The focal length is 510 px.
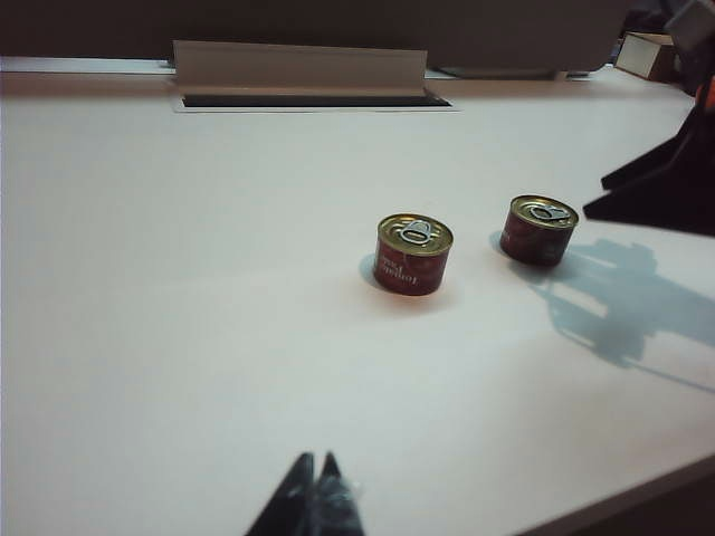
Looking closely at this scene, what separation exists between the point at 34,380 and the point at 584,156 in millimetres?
610

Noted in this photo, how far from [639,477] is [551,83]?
33.28 inches

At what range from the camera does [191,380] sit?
0.277 m

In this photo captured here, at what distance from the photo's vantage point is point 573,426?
0.280 m

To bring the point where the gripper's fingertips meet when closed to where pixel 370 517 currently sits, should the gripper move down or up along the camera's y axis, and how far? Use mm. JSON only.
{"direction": "down", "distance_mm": 72}

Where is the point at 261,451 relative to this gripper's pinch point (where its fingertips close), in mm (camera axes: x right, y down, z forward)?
(-41, 50, 151)

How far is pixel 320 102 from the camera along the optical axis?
69.9cm

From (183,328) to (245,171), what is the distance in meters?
0.229

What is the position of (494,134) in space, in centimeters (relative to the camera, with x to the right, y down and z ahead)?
(16.7, -17.7, 66.9)

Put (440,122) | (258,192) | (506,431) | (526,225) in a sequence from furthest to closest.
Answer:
(440,122)
(258,192)
(526,225)
(506,431)

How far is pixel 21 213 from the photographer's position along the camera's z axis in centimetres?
39.0

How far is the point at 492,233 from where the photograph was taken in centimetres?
44.8

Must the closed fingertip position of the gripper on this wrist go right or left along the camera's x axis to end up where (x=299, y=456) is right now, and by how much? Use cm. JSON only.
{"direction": "left", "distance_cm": 2.3}

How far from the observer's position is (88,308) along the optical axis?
0.313 meters

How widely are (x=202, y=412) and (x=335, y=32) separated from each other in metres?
0.645

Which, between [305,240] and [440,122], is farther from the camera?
[440,122]

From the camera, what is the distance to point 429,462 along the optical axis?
25.1 cm

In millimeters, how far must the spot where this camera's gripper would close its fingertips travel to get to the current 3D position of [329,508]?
12

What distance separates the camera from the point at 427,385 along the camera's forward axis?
29.2cm

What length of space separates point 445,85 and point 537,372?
0.645m

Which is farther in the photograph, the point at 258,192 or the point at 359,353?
the point at 258,192

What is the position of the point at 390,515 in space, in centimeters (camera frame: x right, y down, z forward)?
(1.0, 11.0, 22.7)

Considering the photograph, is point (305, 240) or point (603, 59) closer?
point (305, 240)

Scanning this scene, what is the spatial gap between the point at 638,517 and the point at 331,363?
0.177 metres

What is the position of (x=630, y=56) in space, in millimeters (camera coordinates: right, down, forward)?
(585, -473, 1131)

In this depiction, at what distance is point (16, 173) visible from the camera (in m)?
0.440

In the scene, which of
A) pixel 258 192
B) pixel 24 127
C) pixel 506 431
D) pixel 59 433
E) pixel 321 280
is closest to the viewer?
pixel 59 433
